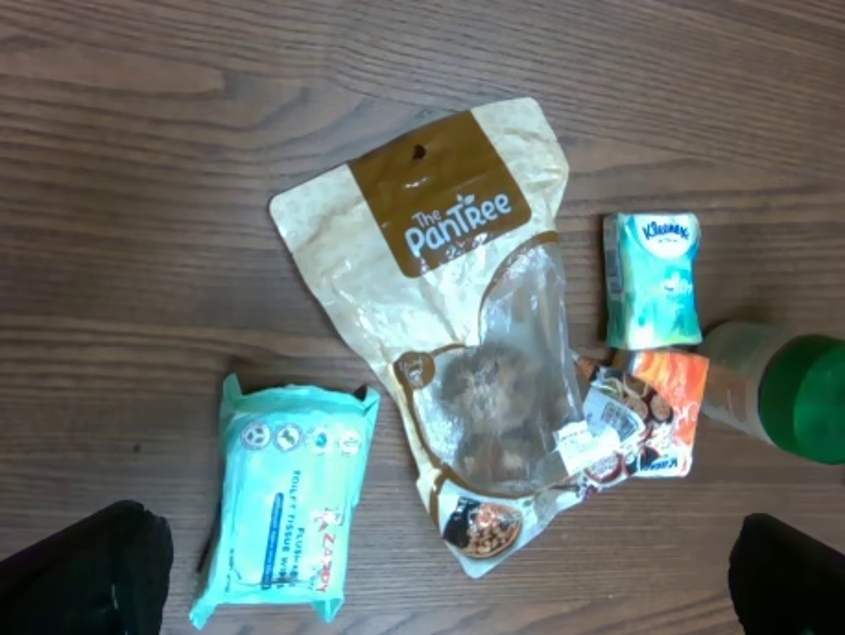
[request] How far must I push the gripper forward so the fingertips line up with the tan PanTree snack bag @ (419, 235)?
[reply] 204 millimeters
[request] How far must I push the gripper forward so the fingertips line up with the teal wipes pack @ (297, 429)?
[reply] 170 millimeters
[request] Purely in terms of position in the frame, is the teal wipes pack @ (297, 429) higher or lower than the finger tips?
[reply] higher
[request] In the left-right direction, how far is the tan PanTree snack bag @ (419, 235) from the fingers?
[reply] left: 12 millimeters
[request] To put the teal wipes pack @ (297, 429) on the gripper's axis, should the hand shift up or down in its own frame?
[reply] down
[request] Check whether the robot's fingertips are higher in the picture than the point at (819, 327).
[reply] no
